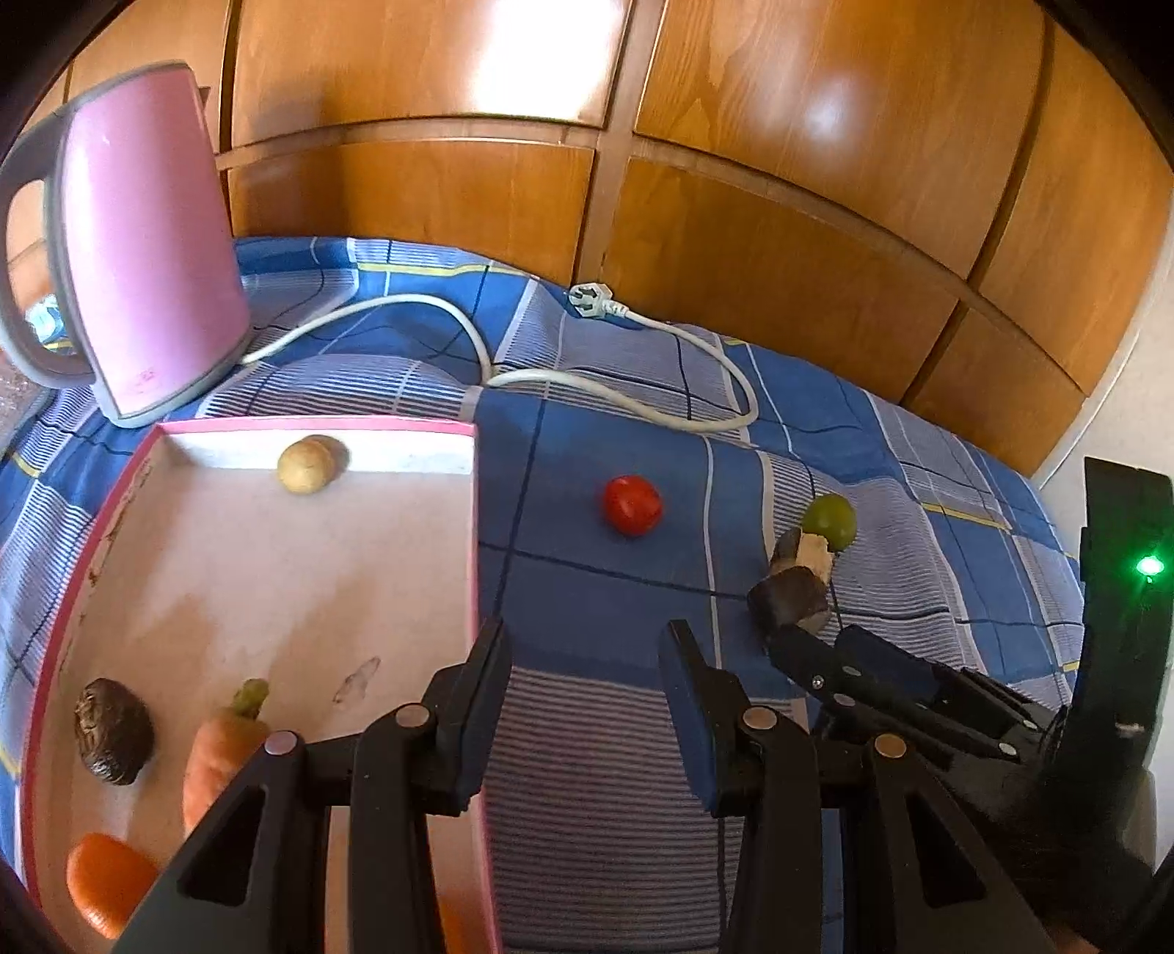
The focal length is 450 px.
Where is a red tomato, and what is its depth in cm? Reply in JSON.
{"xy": [633, 508], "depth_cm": 20.6}
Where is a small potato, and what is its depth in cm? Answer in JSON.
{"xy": [307, 468], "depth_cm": 17.6}
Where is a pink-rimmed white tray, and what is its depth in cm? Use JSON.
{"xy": [210, 577], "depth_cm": 14.5}
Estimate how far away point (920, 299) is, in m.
0.324
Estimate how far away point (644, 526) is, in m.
0.209
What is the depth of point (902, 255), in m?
0.296
